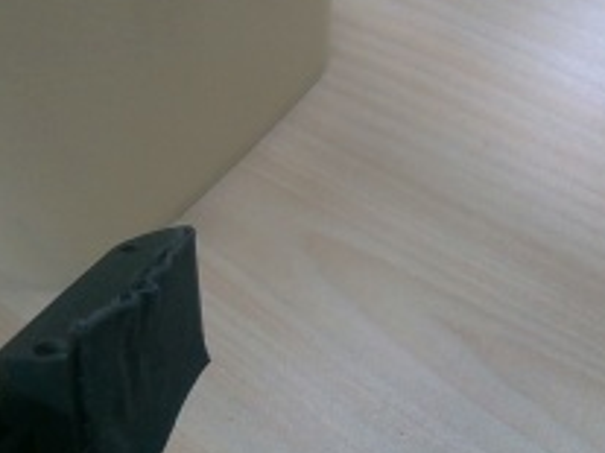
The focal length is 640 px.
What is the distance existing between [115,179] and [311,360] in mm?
69

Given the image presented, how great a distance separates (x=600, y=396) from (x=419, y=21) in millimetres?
157

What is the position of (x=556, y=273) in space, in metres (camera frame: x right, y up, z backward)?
(0.076, -0.014, -0.182)

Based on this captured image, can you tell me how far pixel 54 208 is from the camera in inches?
6.30

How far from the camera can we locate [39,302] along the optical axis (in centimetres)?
18.8

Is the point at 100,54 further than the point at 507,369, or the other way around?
the point at 507,369

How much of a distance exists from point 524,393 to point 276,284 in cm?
7.5

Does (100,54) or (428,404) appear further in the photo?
(428,404)

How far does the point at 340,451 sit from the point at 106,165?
9.1 cm

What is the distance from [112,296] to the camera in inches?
2.94

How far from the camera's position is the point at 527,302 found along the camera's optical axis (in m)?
0.178

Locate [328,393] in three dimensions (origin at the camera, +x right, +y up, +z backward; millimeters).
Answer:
(7, -44, -168)

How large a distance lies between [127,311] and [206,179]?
12.9 centimetres

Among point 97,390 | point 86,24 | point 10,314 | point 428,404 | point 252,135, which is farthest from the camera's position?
point 252,135

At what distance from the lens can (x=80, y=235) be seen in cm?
17.3

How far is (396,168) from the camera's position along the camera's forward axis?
20.8 centimetres

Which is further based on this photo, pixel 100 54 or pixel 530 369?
pixel 530 369

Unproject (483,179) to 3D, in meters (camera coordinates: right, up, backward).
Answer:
(0.060, 0.015, -0.203)

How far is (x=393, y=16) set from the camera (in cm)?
25.0

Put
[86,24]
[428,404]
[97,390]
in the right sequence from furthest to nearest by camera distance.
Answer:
1. [428,404]
2. [86,24]
3. [97,390]

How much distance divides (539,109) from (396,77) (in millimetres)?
53

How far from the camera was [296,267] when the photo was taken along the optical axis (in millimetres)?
189

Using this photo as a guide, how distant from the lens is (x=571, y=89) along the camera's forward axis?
8.81 inches
